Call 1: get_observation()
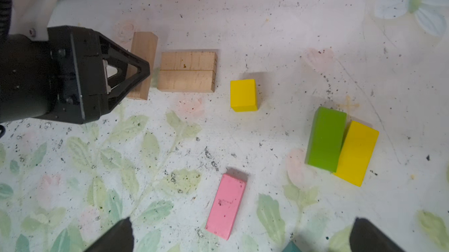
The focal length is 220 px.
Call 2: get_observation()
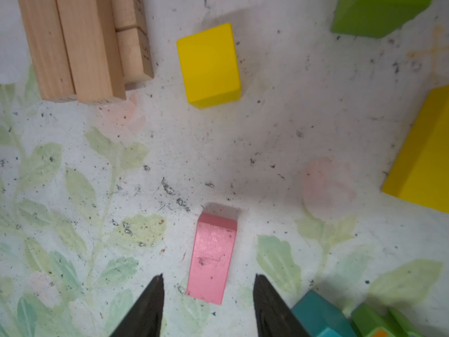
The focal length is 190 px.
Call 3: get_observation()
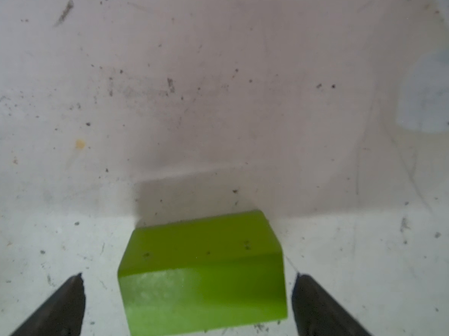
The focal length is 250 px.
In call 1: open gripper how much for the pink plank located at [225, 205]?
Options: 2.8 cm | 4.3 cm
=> 2.8 cm
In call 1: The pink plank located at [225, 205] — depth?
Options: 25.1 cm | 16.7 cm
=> 25.1 cm
